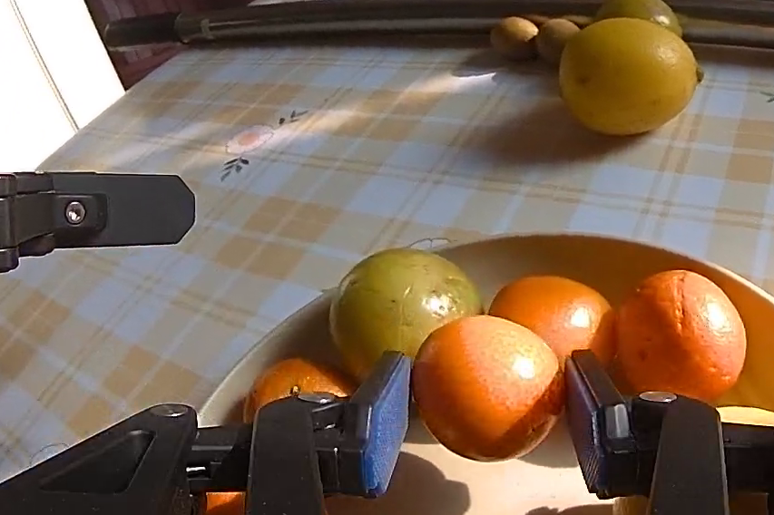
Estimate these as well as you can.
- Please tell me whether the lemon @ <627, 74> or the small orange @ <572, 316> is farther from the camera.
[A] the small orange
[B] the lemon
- B
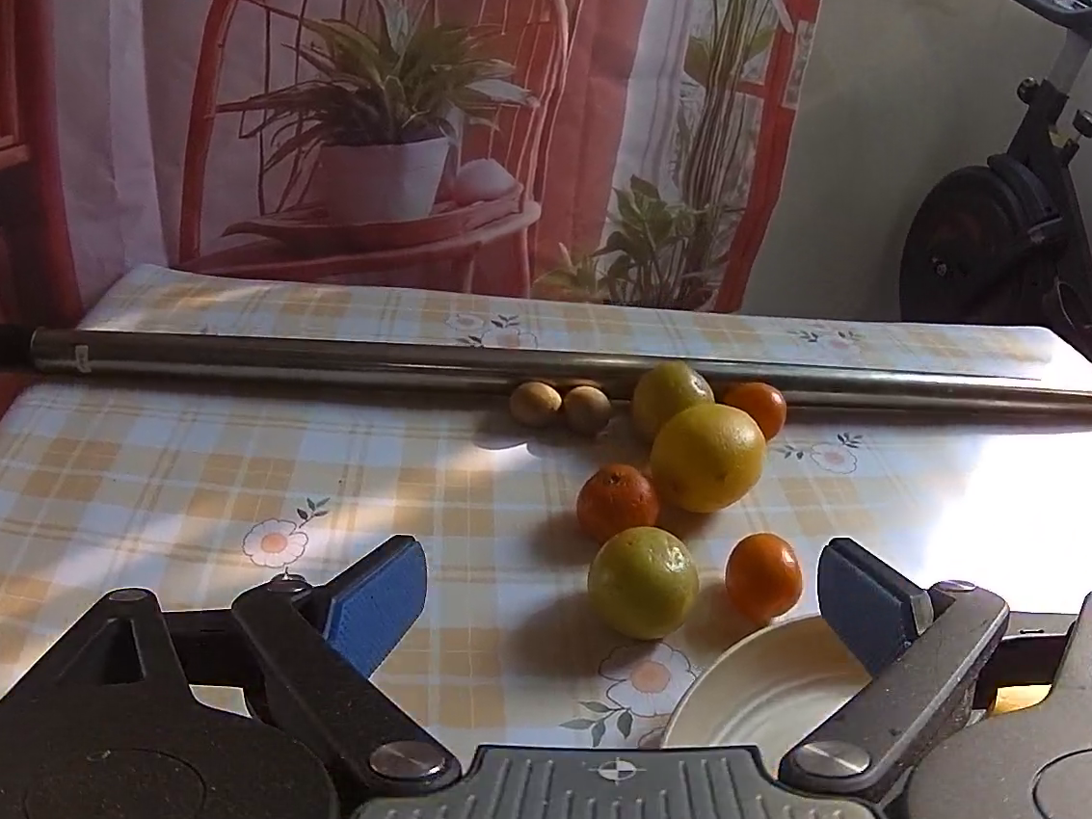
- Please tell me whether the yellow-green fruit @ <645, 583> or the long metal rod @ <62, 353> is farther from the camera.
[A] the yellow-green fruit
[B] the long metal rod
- B
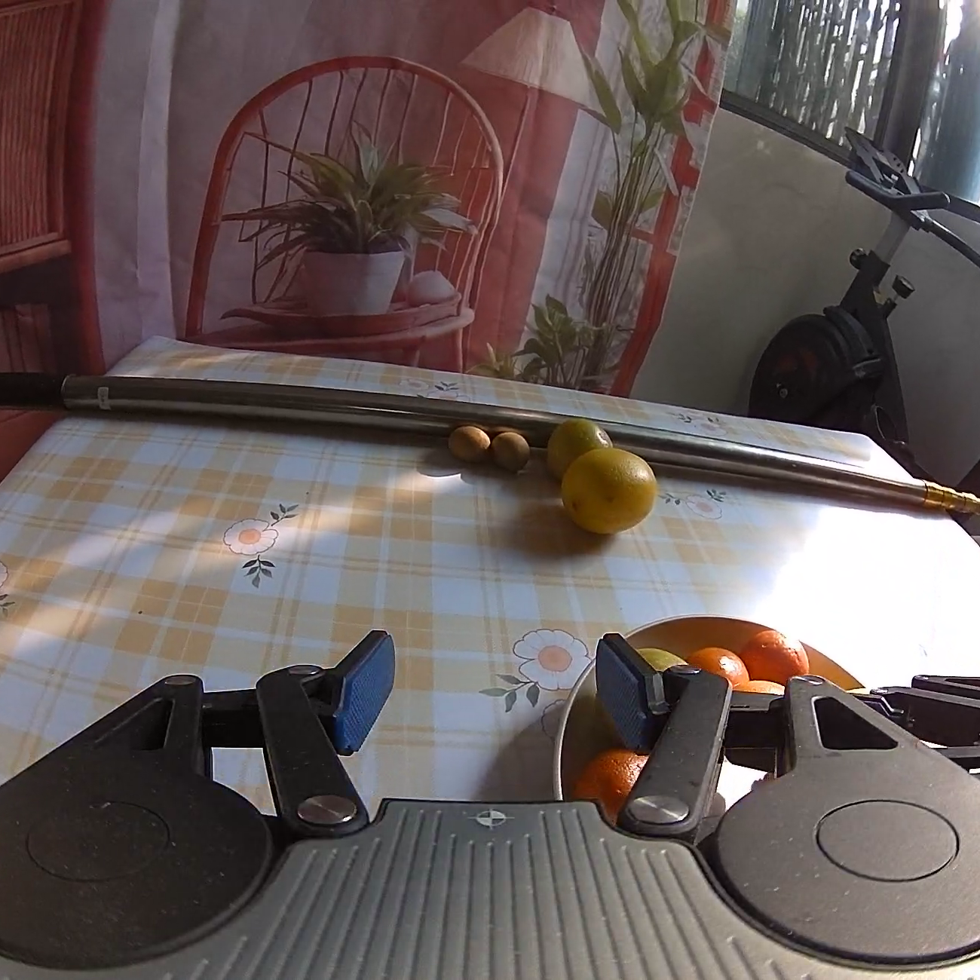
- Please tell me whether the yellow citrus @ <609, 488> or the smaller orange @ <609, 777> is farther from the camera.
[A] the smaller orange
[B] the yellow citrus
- B
